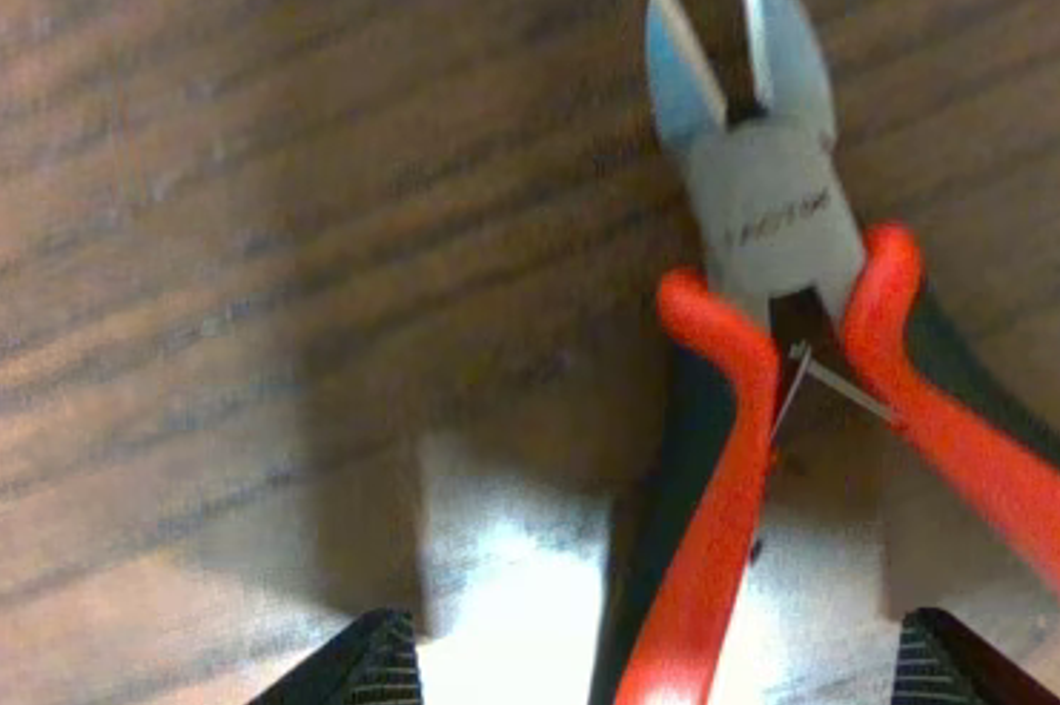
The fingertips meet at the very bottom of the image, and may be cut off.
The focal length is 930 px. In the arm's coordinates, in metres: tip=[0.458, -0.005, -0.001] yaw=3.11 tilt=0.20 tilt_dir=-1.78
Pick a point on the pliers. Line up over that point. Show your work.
Pliers: pixel (786, 239)
Going straight down, the gripper lands at: (651, 687)
Error right in the picture ≈ 0.013 m
Error up in the picture ≈ 0.045 m
Picture right, in the arm's axes = (cos(yaw), sin(yaw)) = (cos(3.11), sin(3.11)) = (-1.000, 0.032)
Picture up, in the arm's axes = (-sin(yaw), cos(yaw)) = (-0.032, -1.000)
Move = error right × picture right + error up × picture up = 0.013 × (-1.000, 0.032) + 0.045 × (-0.032, -1.000) = (-0.014, -0.045) m
Target = tip + move = (0.458, -0.005) + (-0.014, -0.045) = (0.444, -0.050) m
Length of the move = √((-0.014)² + (-0.045)²) = 0.047 m
Lined up to begin with (within 0.02 m)? 0.047 ≥ 0.02, so no
